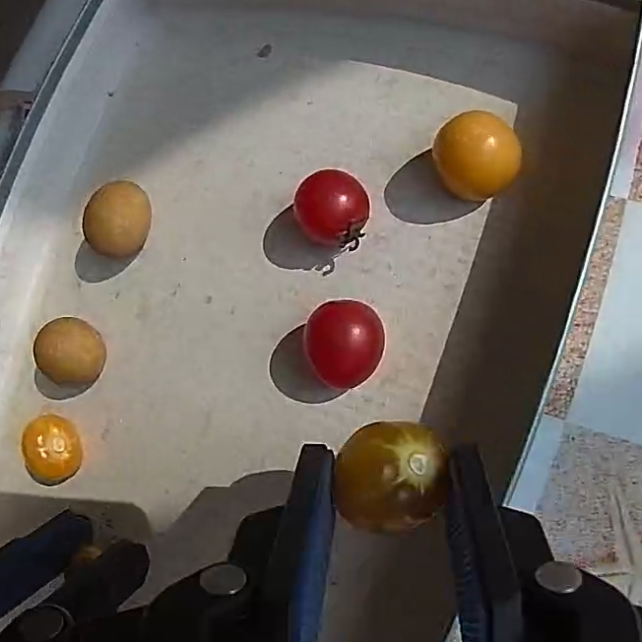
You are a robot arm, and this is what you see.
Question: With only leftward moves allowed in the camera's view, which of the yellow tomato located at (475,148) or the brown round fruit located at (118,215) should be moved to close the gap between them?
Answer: The yellow tomato

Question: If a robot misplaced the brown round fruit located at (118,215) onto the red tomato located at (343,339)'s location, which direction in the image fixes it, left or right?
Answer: Left

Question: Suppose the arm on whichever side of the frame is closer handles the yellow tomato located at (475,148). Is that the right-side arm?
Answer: Yes

